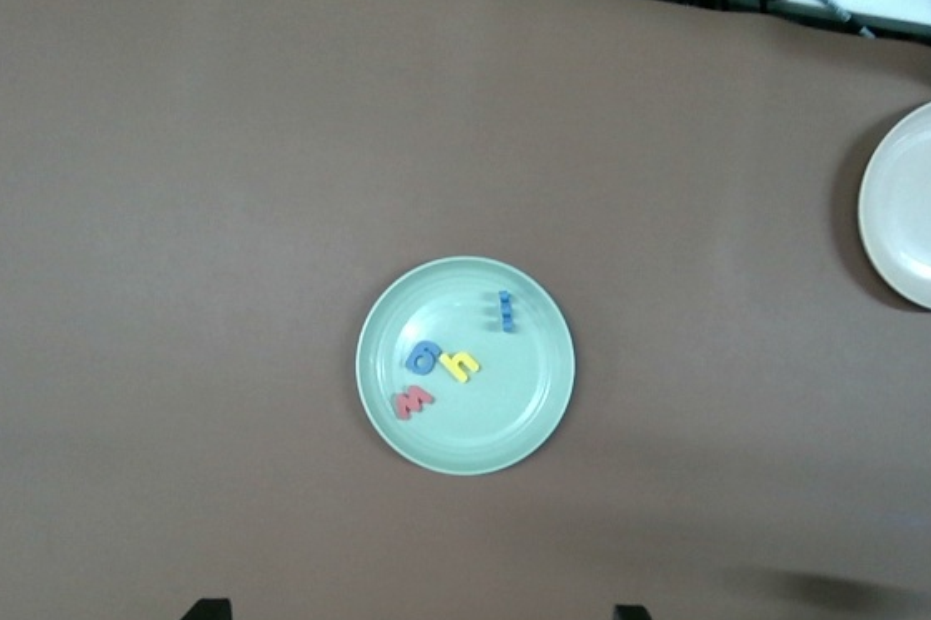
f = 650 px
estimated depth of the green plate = 24.1 in
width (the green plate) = 7.9 in
